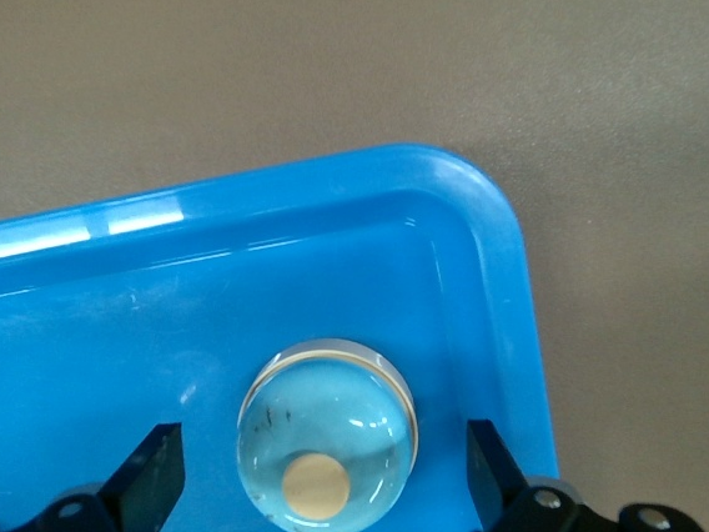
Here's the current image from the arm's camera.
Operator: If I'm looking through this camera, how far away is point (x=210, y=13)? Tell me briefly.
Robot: Approximately 174 mm.
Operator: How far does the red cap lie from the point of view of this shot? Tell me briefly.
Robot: There isn't a red cap in this view.
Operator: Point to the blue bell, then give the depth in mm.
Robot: (x=327, y=437), 150 mm
